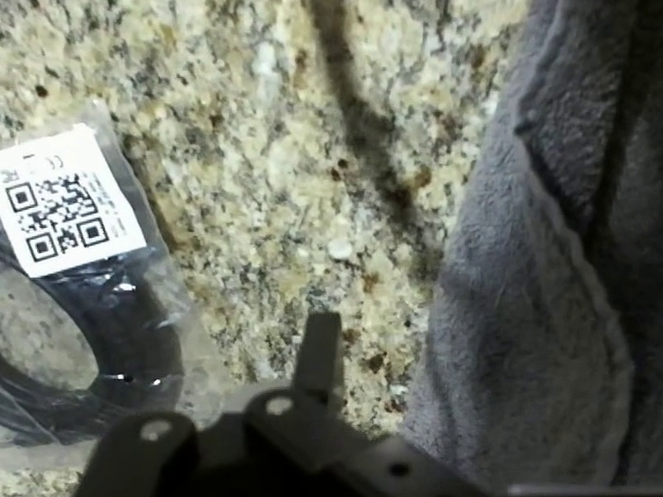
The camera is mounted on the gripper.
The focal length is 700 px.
farther-by the spot at (209, 200) vs the grey towel at (534, 358) (cm) = 8.3
the spot at (27, 440) depth value (cm) = 36.1
viewer distance to the spot at (274, 273) (cm) = 29.1
range to the spot at (182, 68) (cm) = 26.7
the spot at (181, 45)/the spot at (294, 460) farther from lens = spot at (181, 45)
the spot at (190, 67) range from camera (cm) = 26.6
